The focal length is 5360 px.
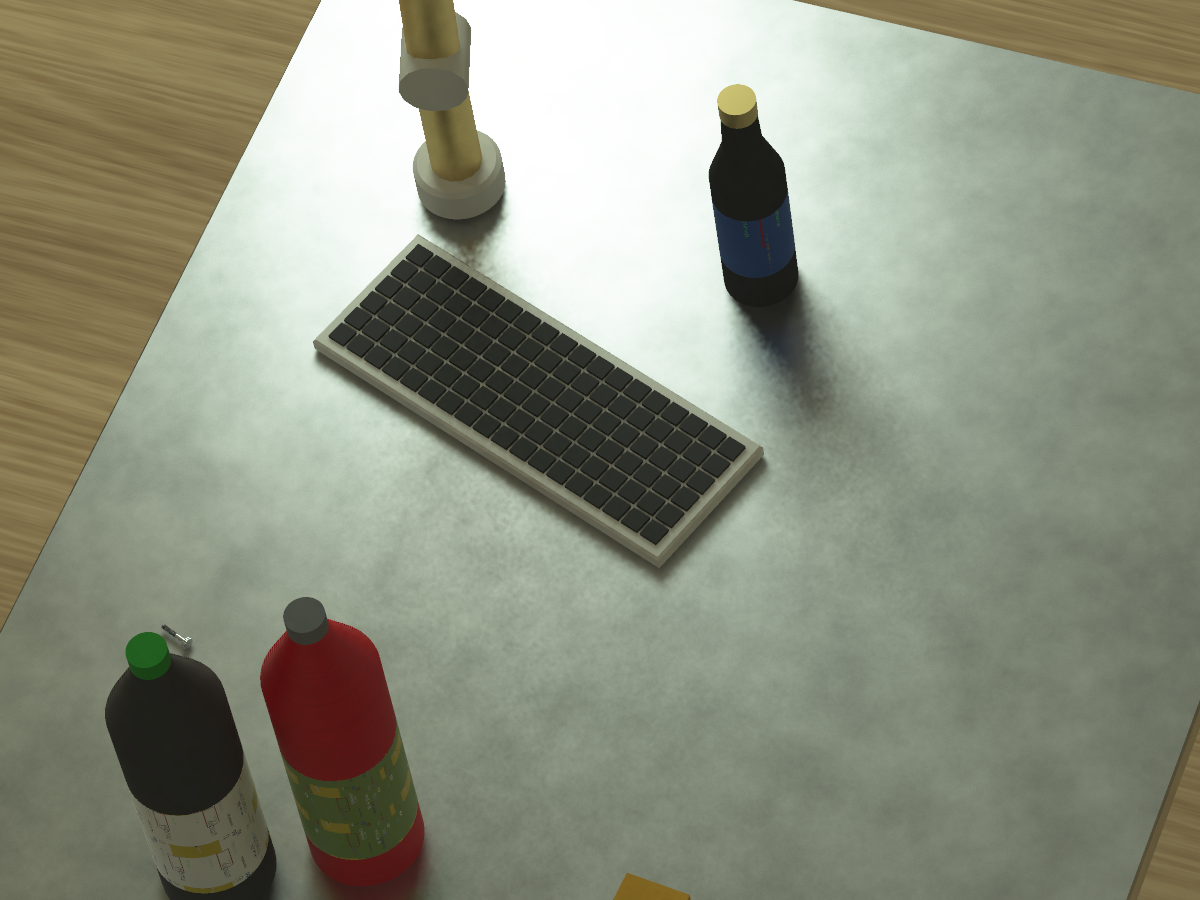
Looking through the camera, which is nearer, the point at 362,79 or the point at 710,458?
the point at 710,458

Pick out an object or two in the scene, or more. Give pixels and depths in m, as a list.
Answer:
- keyboard (539, 400): 4.223 m

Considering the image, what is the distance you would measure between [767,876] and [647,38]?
31.68 inches

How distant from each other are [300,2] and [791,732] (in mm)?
1700

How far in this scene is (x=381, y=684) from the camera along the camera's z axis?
384.3 cm

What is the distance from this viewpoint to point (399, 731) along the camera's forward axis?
3.92m

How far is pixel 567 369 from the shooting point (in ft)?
13.90

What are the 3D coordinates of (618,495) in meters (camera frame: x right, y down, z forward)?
(0.014, 0.035, 4.168)

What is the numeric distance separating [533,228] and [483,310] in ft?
0.33

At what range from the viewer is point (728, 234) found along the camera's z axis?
4202 millimetres

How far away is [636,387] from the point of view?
422.0cm

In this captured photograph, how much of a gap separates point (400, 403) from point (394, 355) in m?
0.04

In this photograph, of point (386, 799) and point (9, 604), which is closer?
point (386, 799)

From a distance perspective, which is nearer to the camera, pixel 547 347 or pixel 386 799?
pixel 386 799

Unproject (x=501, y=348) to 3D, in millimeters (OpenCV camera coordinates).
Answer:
(-78, -81, 4255)

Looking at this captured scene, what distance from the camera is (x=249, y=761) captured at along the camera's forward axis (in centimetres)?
408.4

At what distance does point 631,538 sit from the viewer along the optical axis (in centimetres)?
414.5

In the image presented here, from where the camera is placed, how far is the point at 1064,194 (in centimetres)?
430.2
